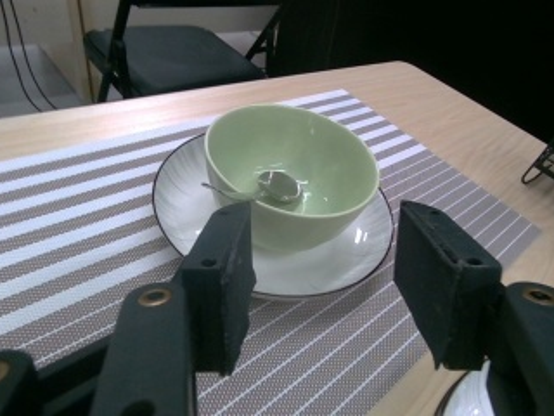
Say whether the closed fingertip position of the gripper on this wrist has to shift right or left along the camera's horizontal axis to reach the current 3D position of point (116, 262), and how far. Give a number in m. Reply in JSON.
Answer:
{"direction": "left", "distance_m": 0.120}

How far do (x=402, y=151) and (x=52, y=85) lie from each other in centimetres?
156.0

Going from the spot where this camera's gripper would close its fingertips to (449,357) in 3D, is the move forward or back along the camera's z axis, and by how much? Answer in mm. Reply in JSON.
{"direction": "back", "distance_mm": 40}

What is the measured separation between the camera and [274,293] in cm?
22.6

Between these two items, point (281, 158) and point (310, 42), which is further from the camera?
point (310, 42)

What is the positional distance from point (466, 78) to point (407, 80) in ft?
2.364

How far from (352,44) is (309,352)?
1475 mm

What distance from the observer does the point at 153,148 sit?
0.345 metres

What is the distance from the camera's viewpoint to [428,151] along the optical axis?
0.443 m

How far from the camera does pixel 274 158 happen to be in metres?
0.316

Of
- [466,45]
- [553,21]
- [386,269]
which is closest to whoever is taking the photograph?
[386,269]

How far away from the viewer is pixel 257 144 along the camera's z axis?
0.994ft

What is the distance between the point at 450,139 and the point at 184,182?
1.164 feet

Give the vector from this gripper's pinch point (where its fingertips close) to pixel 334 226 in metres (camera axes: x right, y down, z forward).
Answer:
(0.023, 0.004, 0.119)

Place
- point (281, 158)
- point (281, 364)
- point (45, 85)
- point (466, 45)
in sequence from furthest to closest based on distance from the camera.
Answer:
point (45, 85)
point (466, 45)
point (281, 158)
point (281, 364)

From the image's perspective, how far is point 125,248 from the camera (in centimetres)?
26.2

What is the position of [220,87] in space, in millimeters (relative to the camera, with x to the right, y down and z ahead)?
(-67, -144, 451)

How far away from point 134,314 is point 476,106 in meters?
0.643

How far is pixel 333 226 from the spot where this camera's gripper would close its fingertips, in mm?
119

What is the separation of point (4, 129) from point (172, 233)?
19.8 centimetres

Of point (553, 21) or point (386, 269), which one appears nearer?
point (386, 269)

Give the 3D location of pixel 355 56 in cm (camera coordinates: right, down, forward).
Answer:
(31.6, -60.5, 148.4)

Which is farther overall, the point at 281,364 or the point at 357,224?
the point at 357,224

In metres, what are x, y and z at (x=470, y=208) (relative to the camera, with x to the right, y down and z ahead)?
(0.199, 0.001, 0.378)

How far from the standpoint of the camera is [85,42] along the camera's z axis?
0.974 m

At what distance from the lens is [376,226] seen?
294 mm

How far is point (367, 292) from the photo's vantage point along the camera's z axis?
0.276 metres
